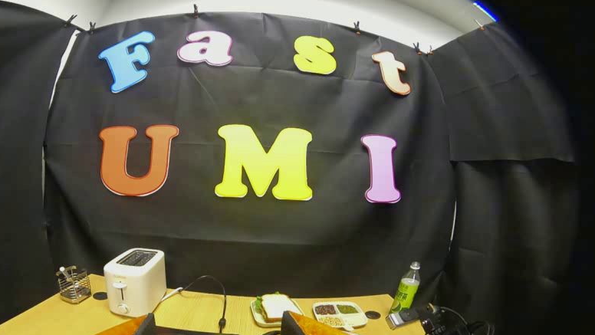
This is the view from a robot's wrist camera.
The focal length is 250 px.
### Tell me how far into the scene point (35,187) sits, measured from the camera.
476 millimeters.

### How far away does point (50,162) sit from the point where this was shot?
571 millimeters.

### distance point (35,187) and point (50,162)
143 millimeters.

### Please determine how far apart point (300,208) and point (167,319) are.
586 millimeters.

